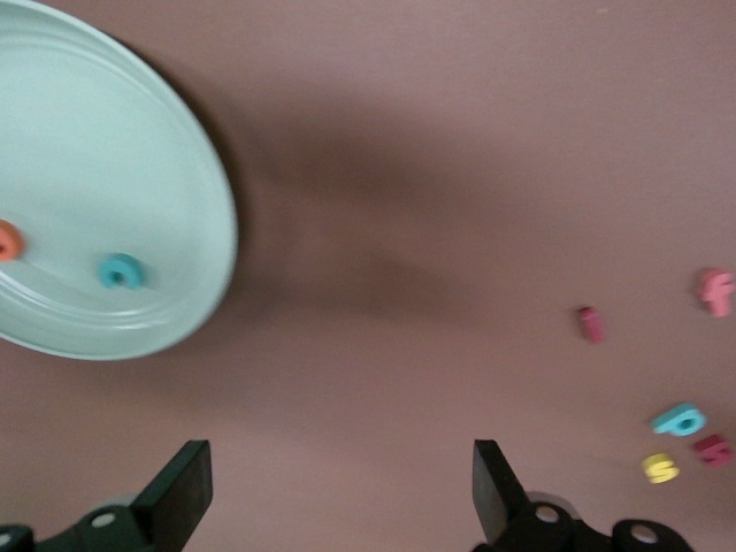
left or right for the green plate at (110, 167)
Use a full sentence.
In the photo, the green plate at (110, 167) is found to the left of the gripper.

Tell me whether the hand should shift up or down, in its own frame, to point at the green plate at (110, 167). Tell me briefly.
You'd move up.

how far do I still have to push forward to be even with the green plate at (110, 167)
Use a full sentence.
The along-axis distance from the fingertips to the green plate at (110, 167) works out to 9.4 centimetres.

